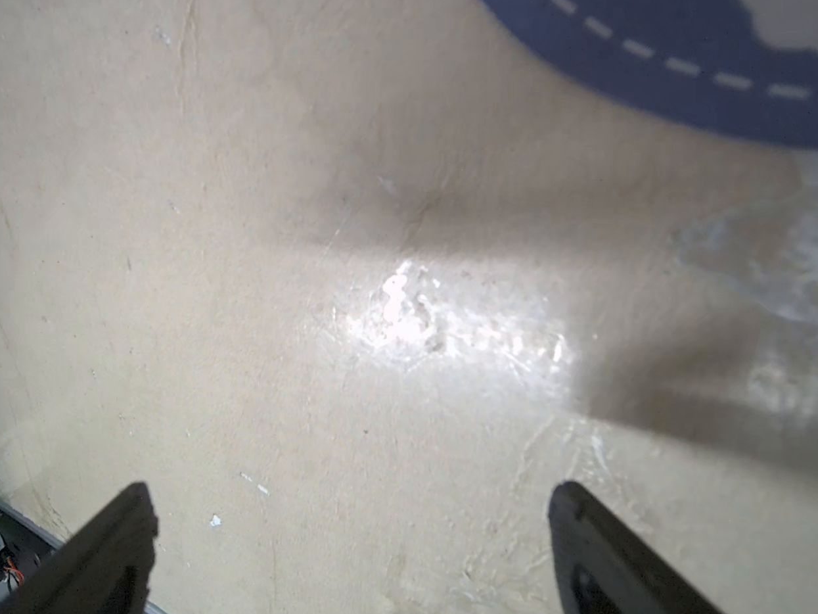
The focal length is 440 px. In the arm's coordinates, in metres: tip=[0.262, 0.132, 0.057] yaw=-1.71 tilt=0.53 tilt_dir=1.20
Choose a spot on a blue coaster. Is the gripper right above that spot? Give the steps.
Blue coaster: at (774, 6)
Where the gripper would land: (433, 392)
Error right in the image ≈ 0.055 m
Error up in the image ≈ 0.093 m
Image right, in the arm's axes = (cos(yaw), sin(yaw)) = (cos(-1.71), sin(-1.71)) = (-0.139, -0.990)
Image up, in the arm's axes = (-sin(yaw), cos(yaw)) = (0.990, -0.139)
Move = error right * image right + error up * image up = 0.055 * (-0.139, -0.990) + 0.093 * (0.990, -0.139) = (0.084, -0.067) m
Goal = tip + move = (0.262, 0.132) + (0.084, -0.067) = (0.346, 0.065) m
Distance to move = sqrt(0.084^2 + (-0.067)^2) = 0.107 m
Lined up (within 0.02 m)? 0.107 >= 0.02, so no
